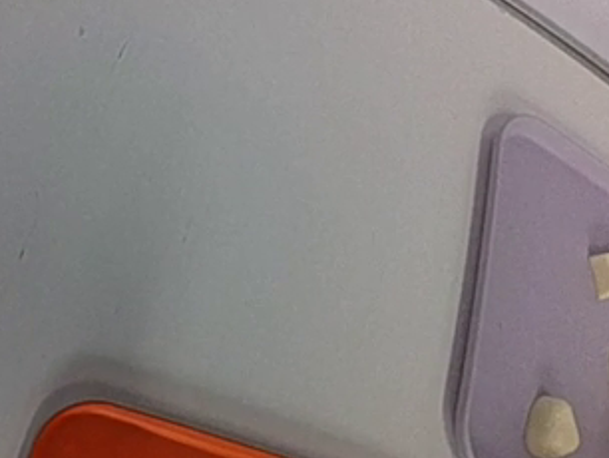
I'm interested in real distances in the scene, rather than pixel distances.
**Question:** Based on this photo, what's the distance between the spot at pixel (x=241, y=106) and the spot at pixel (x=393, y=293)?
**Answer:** 11.5 centimetres

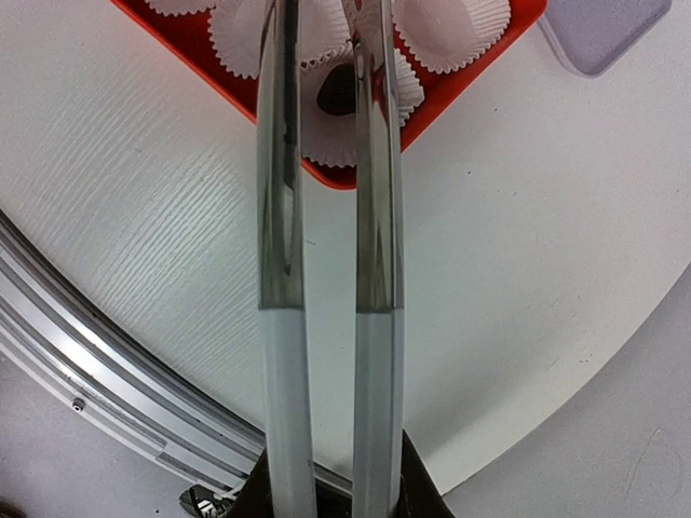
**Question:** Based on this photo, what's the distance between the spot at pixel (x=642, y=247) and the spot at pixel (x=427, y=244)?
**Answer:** 28.2 centimetres

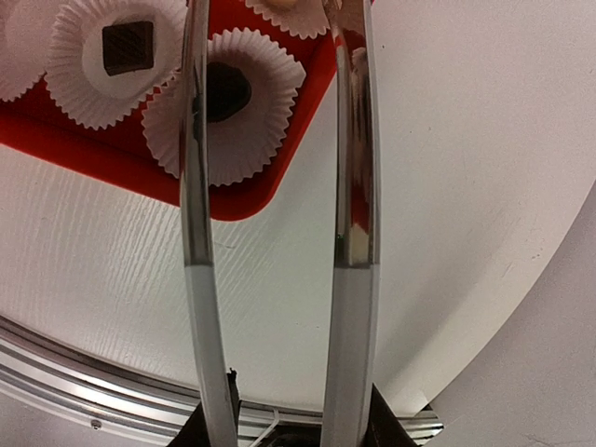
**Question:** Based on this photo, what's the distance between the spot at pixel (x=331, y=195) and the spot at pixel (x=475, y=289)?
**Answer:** 21.1 centimetres

